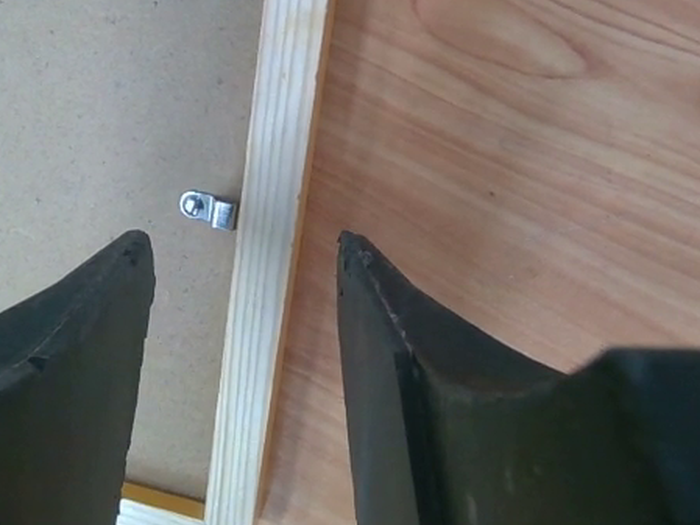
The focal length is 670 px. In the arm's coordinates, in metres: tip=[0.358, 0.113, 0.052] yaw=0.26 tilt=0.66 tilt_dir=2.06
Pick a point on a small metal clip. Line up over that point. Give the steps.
Small metal clip: pixel (203, 207)
Where the gripper would land: (261, 212)
Offset right in the image ≈ -0.017 m
Offset up in the image ≈ -0.001 m
Image right, in the arm's axes = (cos(yaw), sin(yaw)) = (cos(0.26), sin(0.26)) = (0.966, 0.257)
Image up, in the arm's axes = (-sin(yaw), cos(yaw)) = (-0.257, 0.966)
Move = offset right × image right + offset up × image up = -0.017 × (0.966, 0.257) + (-0.001) × (-0.257, 0.966) = (-0.016, -0.005) m
Goal = tip + move = (0.358, 0.113) + (-0.016, -0.005) = (0.342, 0.108) m
Length of the move = √((-0.016)² + (-0.005)²) = 0.017 m
Lined up to begin with (within 0.02 m)? 0.017 < 0.02, so yes
